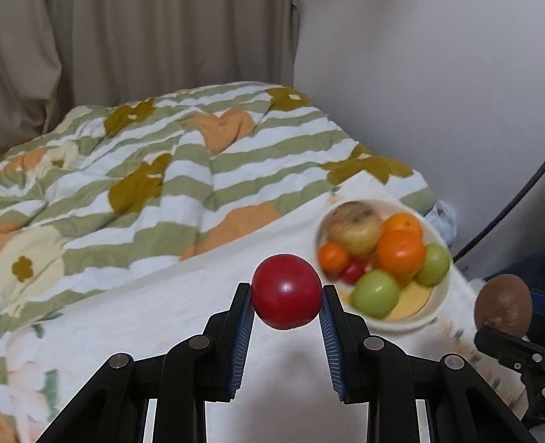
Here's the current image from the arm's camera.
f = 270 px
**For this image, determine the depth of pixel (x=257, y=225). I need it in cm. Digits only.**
54.8

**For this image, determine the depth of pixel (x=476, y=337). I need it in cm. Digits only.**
12.5

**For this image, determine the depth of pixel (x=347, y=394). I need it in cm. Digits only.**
6.4

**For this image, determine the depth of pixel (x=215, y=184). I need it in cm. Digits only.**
70.9

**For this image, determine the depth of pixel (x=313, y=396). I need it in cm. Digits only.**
23.2

